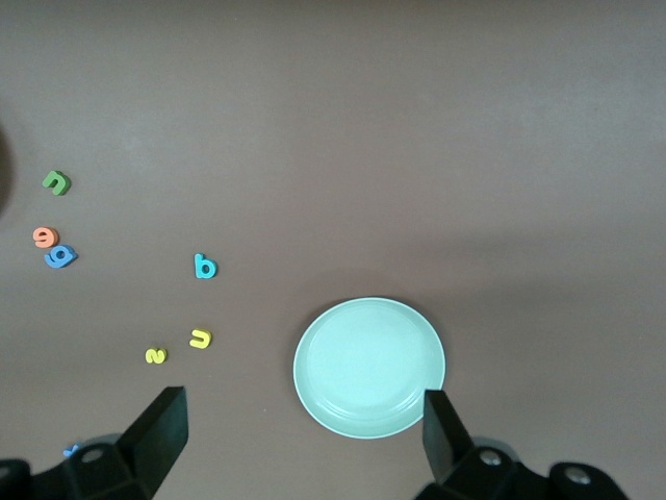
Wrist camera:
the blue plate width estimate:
20.3 centimeters
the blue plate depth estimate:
54.4 centimeters
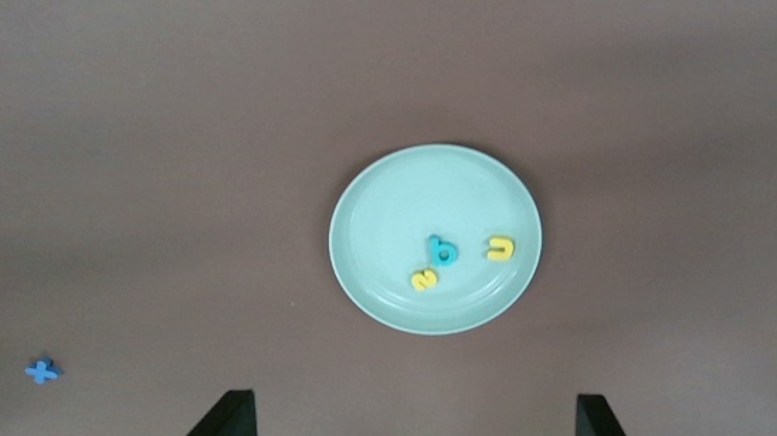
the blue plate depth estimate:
52.9 centimeters
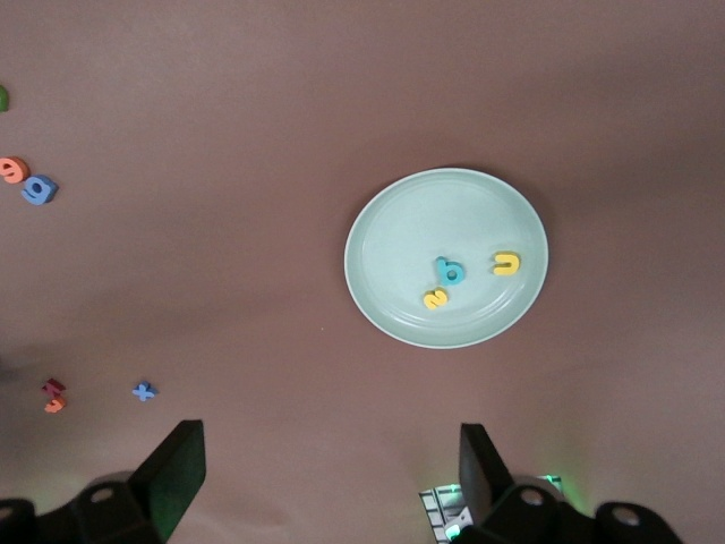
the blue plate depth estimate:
42.8 centimeters
